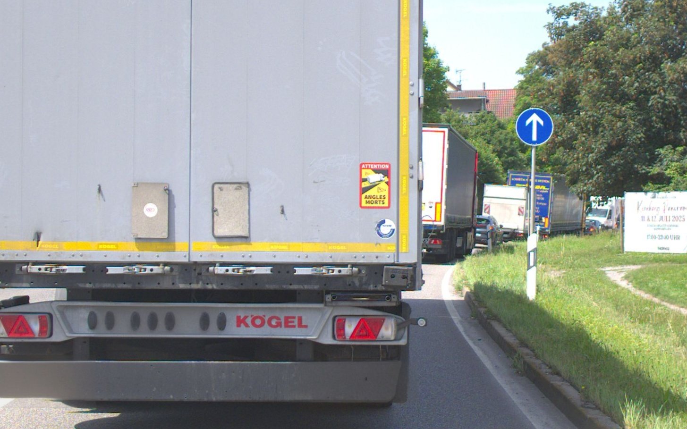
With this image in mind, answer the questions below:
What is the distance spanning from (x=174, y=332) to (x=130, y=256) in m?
0.52

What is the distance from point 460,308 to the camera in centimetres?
2326

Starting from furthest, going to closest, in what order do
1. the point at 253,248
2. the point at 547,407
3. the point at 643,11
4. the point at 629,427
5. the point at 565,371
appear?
the point at 643,11 > the point at 565,371 > the point at 547,407 > the point at 629,427 > the point at 253,248

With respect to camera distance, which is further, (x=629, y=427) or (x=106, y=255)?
(x=629, y=427)

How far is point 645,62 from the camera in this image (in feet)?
167

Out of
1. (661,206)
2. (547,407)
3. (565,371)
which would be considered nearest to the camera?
(547,407)

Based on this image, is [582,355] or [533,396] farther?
[582,355]

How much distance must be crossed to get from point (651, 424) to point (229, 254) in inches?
105

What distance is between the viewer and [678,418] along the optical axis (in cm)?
996

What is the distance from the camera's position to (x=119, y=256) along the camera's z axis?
8.81 m

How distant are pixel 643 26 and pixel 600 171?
16.8ft

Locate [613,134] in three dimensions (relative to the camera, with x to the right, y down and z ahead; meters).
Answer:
(8.39, -2.47, 50.49)

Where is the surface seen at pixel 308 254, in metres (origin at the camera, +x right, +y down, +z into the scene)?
(-0.19, 0.21, 8.80)

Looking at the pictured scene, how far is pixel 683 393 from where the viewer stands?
11.2m

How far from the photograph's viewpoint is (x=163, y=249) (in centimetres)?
879

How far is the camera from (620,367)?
13056 mm

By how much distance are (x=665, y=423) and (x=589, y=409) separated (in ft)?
4.84

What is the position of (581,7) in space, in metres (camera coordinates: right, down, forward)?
(8.74, -7.54, 59.65)

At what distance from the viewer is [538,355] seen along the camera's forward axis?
14.9 metres

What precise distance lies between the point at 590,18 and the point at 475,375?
47849 millimetres

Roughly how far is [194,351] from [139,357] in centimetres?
41

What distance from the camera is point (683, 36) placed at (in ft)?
166

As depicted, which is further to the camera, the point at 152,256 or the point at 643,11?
the point at 643,11
